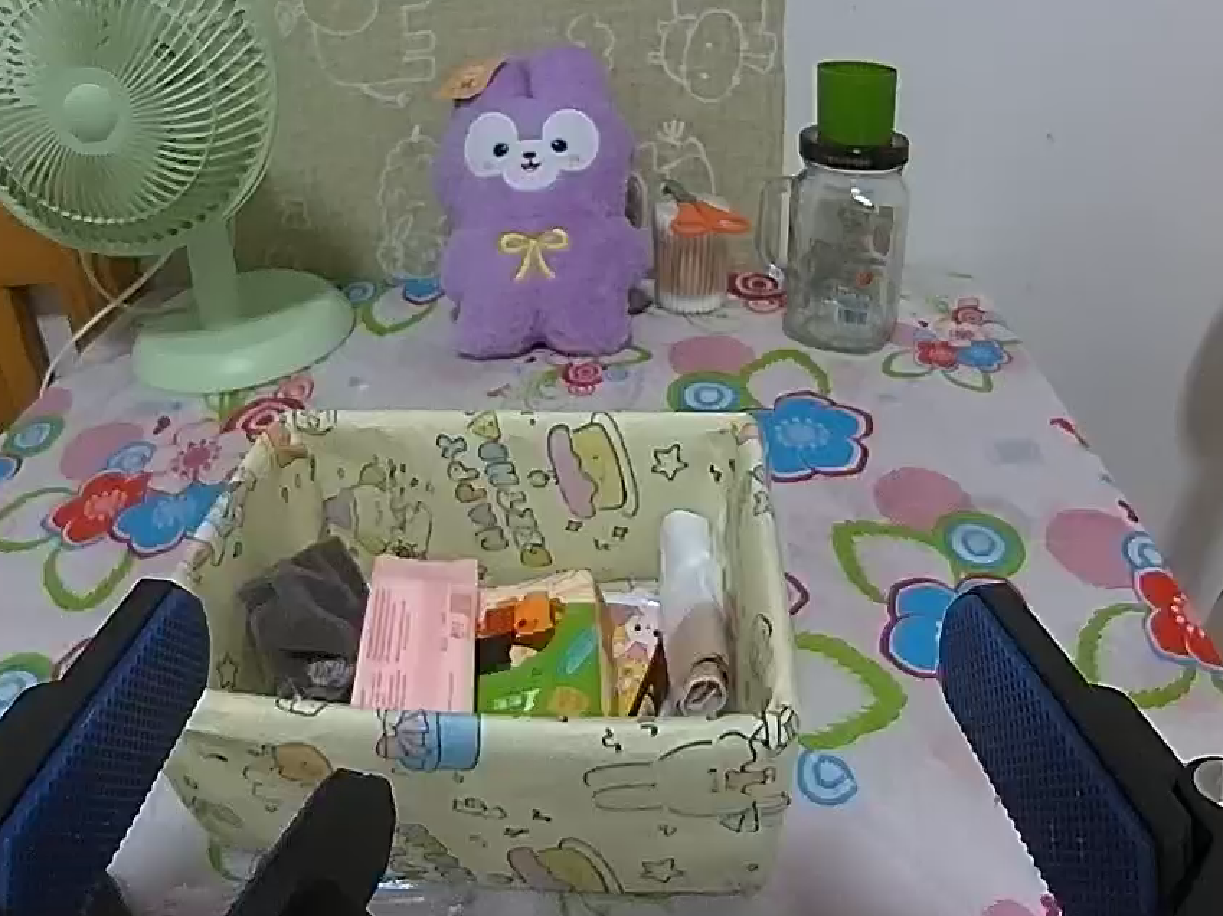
Q: If the picture were flipped upside down, would the purple plush be above the white roll?
A: No.
Q: Would it be correct to say the purple plush sits farther from the lens than the white roll?
A: Yes.
